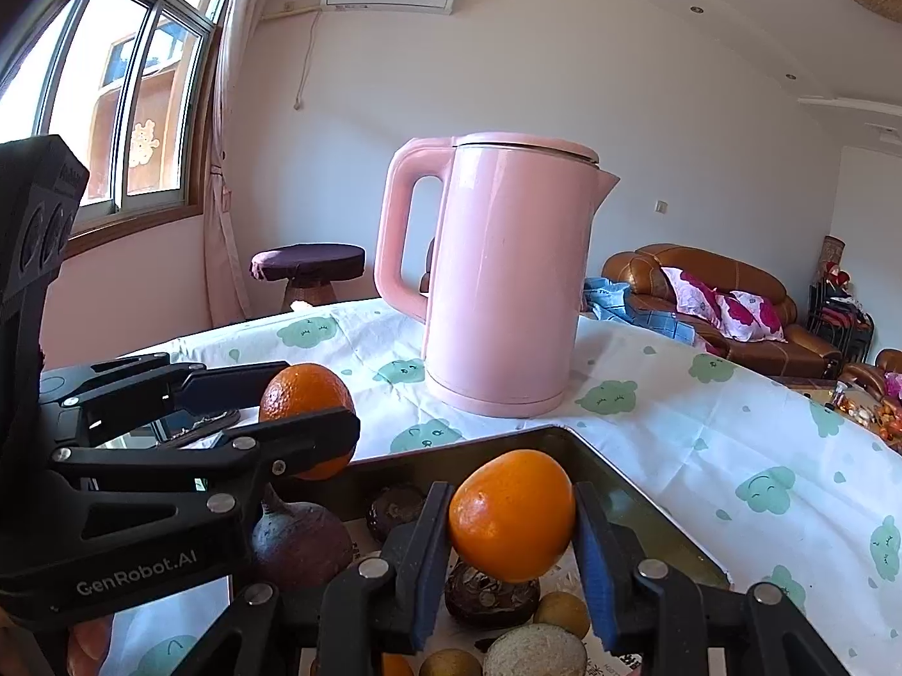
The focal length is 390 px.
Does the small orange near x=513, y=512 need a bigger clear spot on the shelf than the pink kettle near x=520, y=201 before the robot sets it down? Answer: no
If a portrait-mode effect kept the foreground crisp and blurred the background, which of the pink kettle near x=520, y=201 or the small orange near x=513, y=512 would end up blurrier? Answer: the pink kettle
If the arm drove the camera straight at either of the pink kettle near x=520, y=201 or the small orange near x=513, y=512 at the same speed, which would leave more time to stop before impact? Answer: the pink kettle
